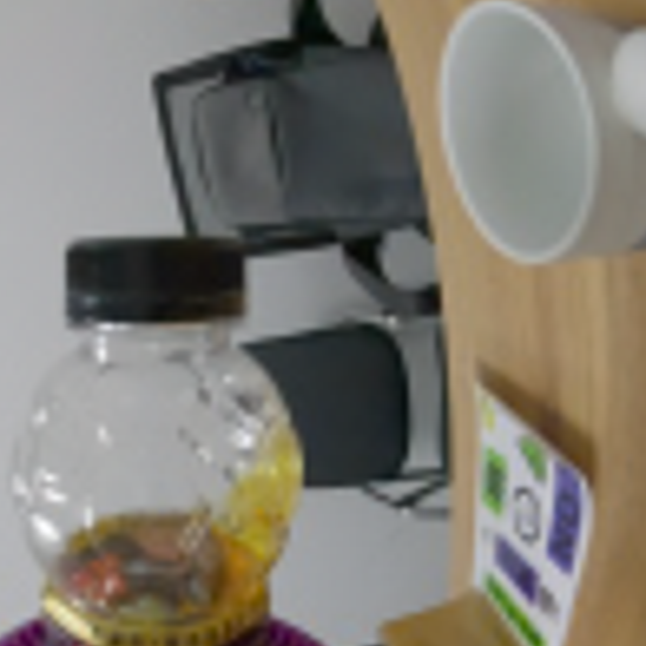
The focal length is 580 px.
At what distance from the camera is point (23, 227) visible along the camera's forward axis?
1.337 m

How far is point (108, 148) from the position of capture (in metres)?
1.375

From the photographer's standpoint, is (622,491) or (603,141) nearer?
(603,141)

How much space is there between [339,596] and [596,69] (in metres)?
1.835

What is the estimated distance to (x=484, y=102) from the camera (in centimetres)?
20.8

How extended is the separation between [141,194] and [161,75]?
15.98 inches

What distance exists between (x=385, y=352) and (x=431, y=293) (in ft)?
1.300

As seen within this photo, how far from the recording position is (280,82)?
93.5cm

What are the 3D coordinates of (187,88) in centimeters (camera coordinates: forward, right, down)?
(107.3, -24.3, -47.7)

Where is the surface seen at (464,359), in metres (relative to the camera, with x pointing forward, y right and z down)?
(0.431, 0.110, 0.024)

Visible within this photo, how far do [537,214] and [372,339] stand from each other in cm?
109.4

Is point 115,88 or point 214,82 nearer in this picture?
point 214,82

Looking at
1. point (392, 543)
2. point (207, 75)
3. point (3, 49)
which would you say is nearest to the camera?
point (207, 75)

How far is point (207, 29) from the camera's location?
1.400m

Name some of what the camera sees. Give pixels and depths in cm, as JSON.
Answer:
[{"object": "white ceramic mug", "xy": [589, 121], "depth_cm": 13.4}, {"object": "light wooden table", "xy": [543, 359], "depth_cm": 32.9}]

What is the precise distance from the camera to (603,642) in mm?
269

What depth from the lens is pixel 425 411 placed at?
158.0 cm

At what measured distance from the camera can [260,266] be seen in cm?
151.8
